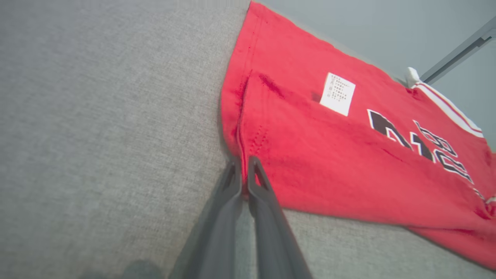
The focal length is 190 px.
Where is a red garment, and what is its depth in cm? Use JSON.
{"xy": [345, 173], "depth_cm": 12.3}
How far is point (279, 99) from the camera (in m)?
0.142
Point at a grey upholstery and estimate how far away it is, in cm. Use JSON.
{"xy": [114, 64], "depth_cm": 12.1}
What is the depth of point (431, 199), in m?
0.139
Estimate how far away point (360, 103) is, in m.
0.186
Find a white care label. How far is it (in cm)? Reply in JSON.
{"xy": [338, 87], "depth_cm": 15.5}
